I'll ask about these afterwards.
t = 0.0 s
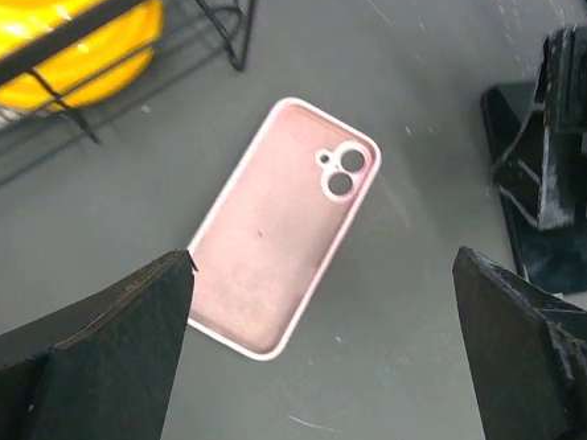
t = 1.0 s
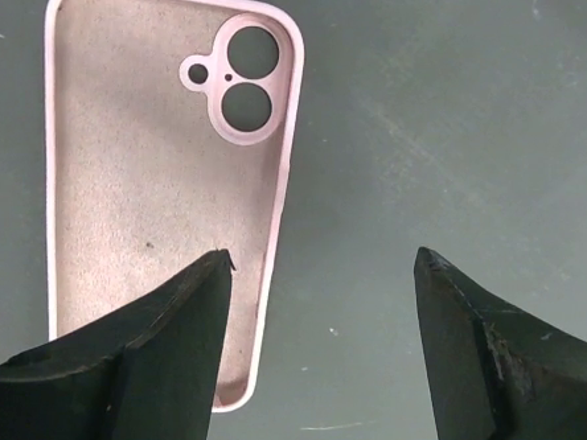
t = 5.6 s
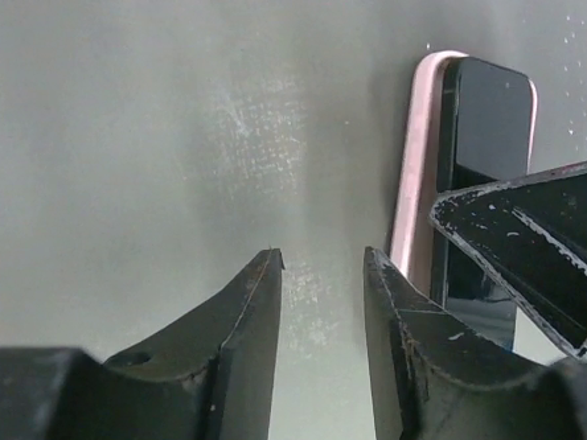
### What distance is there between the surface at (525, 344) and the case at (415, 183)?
Looks like 127 millimetres.

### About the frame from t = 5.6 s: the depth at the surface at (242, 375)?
Depth: 81 millimetres.

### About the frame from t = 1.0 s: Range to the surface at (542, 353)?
Around 75 millimetres.

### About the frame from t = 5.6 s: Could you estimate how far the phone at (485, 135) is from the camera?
It's roughly 241 millimetres from the lens.

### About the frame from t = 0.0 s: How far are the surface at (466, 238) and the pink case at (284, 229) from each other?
The distance is about 117 millimetres.

